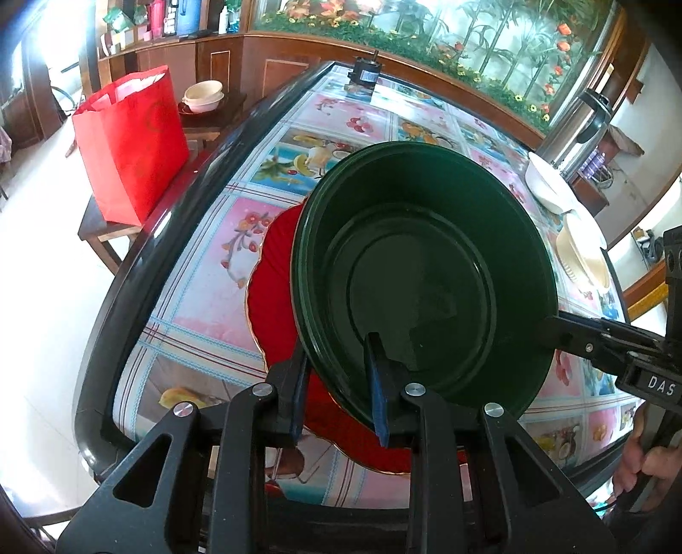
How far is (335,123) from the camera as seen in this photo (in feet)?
1.040

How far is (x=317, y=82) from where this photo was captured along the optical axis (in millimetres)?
401

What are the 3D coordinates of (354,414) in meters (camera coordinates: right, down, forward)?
(0.006, 0.051, 0.089)

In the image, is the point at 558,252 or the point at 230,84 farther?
the point at 230,84

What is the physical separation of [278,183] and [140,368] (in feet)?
0.637

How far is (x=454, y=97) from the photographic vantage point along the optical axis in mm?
969

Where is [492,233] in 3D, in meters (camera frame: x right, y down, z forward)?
(0.117, -0.034, 0.173)

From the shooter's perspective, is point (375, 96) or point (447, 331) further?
point (375, 96)

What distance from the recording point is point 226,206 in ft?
0.673

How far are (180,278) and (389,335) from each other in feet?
0.485

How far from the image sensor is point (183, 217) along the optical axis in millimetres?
185

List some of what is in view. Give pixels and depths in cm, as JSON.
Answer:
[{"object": "red plate", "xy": [273, 290], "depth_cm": 13.7}, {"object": "tabletop", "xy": [205, 273], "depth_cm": 17.1}, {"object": "green bowl", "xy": [422, 273], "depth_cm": 17.3}]

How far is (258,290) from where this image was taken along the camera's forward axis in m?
0.132

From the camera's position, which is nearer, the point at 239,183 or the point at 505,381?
the point at 505,381

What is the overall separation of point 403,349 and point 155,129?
557mm

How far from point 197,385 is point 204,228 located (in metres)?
0.121

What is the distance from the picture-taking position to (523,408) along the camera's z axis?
111 millimetres

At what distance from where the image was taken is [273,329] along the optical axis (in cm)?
12.7
